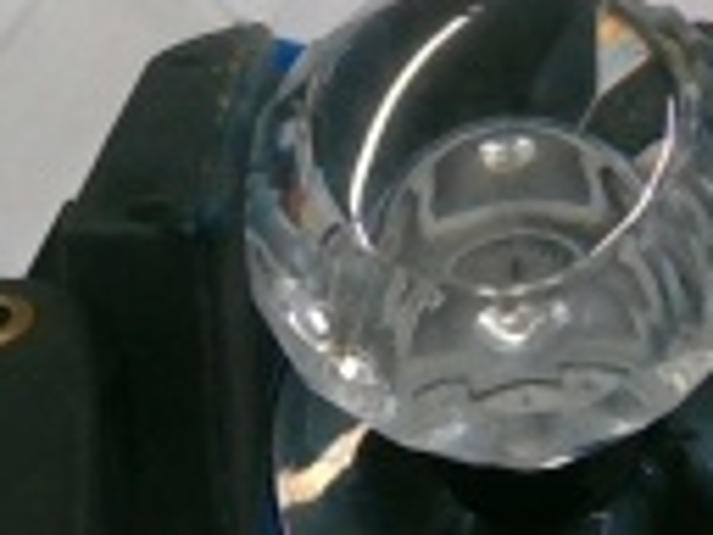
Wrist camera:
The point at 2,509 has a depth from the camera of 6 cm.
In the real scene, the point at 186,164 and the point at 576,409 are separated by 3 cm, point to point.
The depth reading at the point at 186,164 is 9 cm.
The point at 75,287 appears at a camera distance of 8 cm.
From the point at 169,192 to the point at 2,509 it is 3 cm.
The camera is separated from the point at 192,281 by 8 cm.
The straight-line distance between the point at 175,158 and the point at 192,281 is 1 cm.
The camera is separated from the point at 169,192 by 8 cm.
